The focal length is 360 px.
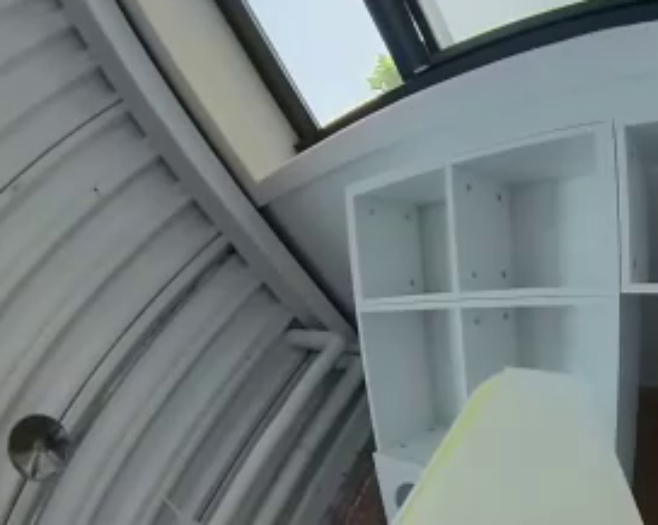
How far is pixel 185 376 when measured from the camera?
5.401 ft

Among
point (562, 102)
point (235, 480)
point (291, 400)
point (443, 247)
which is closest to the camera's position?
point (562, 102)

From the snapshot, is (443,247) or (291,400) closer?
(443,247)

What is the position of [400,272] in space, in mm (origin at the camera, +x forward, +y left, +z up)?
(1024, -189, -22)

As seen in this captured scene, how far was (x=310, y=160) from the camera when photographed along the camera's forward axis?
1355 mm

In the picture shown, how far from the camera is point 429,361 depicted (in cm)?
104.5

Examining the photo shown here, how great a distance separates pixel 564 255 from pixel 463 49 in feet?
2.328

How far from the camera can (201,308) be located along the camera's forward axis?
5.776ft

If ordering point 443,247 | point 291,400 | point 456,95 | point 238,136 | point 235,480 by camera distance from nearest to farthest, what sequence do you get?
1. point 456,95
2. point 443,247
3. point 235,480
4. point 291,400
5. point 238,136

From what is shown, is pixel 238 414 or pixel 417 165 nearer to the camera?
pixel 417 165

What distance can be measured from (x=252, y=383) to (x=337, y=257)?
0.734 meters

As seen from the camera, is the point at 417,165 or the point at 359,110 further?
the point at 359,110

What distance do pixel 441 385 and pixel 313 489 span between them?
837 mm

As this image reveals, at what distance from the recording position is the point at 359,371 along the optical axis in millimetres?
1658

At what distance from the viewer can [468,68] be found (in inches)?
40.73

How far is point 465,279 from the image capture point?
0.712 m

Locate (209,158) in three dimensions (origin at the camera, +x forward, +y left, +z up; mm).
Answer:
(1657, 494, 425)

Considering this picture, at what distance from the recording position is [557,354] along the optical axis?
733 mm

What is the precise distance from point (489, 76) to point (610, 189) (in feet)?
1.470

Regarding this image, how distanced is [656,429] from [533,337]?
2.018 ft

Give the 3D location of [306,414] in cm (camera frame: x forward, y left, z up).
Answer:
(153.3, 12.8, -62.3)

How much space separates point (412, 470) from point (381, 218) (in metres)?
0.654

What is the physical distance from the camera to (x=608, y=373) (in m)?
0.440
